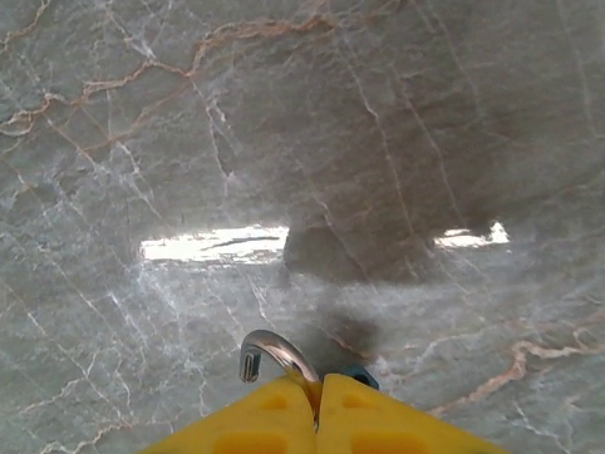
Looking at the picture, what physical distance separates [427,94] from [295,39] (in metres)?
0.03

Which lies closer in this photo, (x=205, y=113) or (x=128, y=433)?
(x=205, y=113)

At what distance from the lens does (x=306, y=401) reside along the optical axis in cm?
8.1

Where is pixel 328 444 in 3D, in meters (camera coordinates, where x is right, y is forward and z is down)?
(0.004, 0.067, 0.030)

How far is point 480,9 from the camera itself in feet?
0.29

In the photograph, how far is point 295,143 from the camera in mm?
103

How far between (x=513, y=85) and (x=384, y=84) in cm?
2.5

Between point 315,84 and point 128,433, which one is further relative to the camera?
point 128,433

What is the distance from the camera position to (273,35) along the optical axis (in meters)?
0.10

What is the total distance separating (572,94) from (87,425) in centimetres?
15.7

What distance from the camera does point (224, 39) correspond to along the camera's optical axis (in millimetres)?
97

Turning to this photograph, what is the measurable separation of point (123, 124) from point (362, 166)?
0.05 m

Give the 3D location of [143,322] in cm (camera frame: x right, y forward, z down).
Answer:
(-4.2, 13.0, 2.5)

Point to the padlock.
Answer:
(276,355)

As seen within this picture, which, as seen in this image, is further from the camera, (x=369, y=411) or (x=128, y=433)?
(x=128, y=433)

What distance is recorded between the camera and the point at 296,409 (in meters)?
0.08

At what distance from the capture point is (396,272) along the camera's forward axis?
0.11m

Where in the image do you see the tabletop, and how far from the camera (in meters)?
[414,108], 0.096 meters

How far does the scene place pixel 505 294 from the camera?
110 mm
